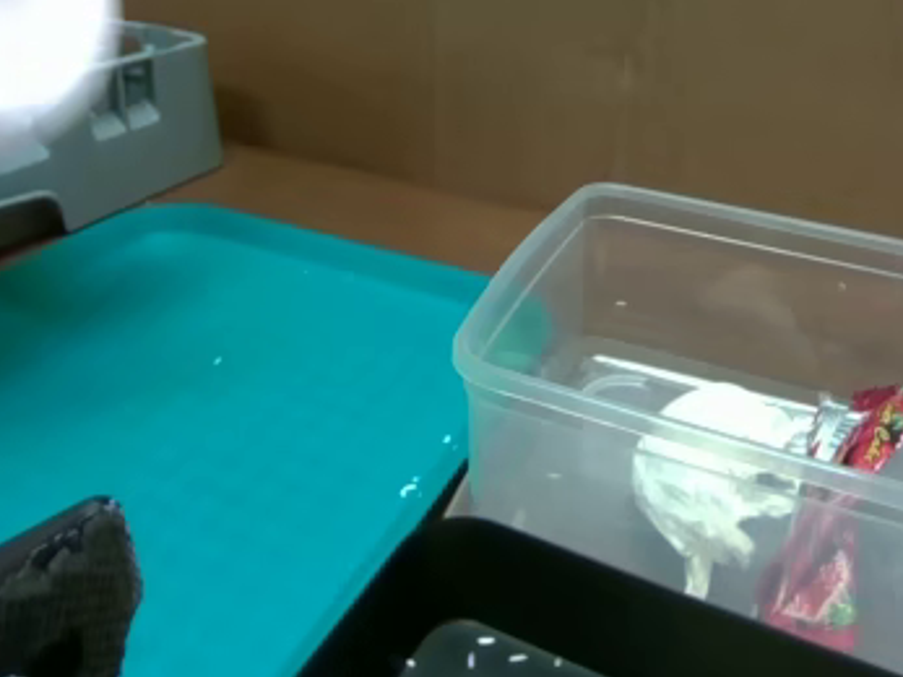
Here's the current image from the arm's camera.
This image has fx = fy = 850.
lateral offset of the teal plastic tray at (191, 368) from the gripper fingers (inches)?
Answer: left by 7.0
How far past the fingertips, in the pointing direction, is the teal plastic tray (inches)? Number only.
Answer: 11.5
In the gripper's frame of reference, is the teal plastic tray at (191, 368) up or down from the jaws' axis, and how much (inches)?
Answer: down by 6.7
